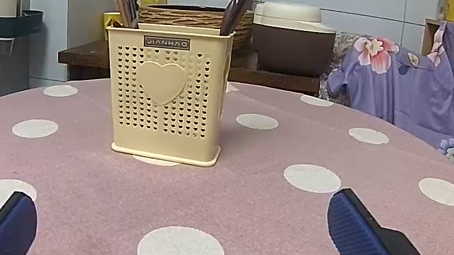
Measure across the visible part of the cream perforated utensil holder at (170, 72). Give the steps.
True size ≈ 13.4 cm
Edge pixels: (111, 86), (223, 99)
Apparent size = √((223 - 111)² + (99 - 86)²) = 113 px
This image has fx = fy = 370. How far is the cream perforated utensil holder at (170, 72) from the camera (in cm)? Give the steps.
Distance = focal length · true size / apparent size = 370 · 13.4 / 113 = 43.9 cm
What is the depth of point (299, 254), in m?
0.274
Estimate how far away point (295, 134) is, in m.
0.535
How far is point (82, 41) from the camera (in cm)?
126.7
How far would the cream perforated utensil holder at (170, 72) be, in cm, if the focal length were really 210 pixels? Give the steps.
Distance = focal length · true size / apparent size = 210 · 13.4 / 113 = 24.9 cm
